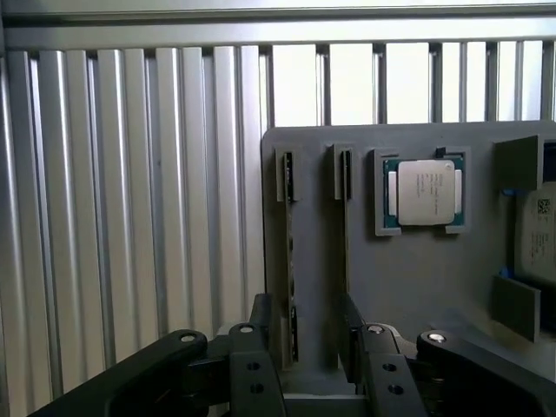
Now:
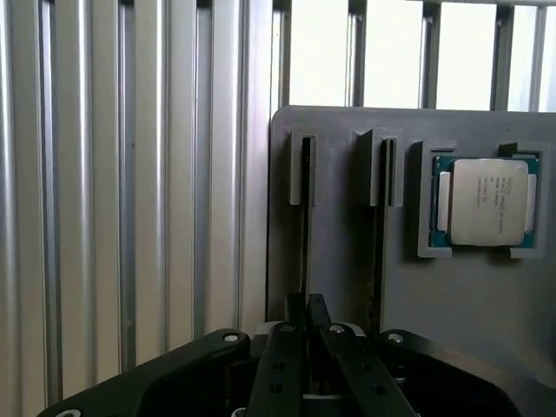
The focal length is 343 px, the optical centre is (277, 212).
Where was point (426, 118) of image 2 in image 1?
[377, 131]
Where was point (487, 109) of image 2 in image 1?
[427, 120]
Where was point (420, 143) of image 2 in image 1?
[373, 151]
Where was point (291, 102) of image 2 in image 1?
[276, 124]
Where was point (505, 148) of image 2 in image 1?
[439, 151]
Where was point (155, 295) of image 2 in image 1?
[181, 275]
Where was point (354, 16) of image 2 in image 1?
[321, 55]
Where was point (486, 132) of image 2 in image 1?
[425, 139]
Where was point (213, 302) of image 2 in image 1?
[225, 279]
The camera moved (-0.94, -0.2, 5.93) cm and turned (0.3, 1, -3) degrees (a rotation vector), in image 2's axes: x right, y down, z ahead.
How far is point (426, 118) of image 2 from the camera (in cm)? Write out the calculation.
Same point in image 1: (377, 131)
Lens distortion: small
Without the rotation = (377, 131) rotated by (-0.3, -1, 3) degrees = (374, 138)
Parallax in x = 374 - 426 = -52 px
Pixels from centre = 374 - 277 = 97 px
Depth = (focal length * move right - pixels from centre * move ahead) / parallax = (343 * (-0.94) - 97 * 5.93) / (-52) = (-322.42 - 575.21) / (-52) = -897.63 / (-52) = 17.3 cm
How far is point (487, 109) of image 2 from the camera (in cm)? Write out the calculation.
Same point in image 1: (427, 120)
Lens distortion: small
Without the rotation = (427, 120) rotated by (-0.3, -1, 3) degrees = (424, 130)
Parallax in x = 424 - 487 = -63 px
Pixels from centre = 424 - 277 = 147 px
Depth = (focal length * move right - pixels from centre * move ahead) / parallax = (343 * (-0.94) - 147 * 5.93) / (-63) = (-322.42 - 871.71) / (-63) = -1194.13 / (-63) = 19.0 cm
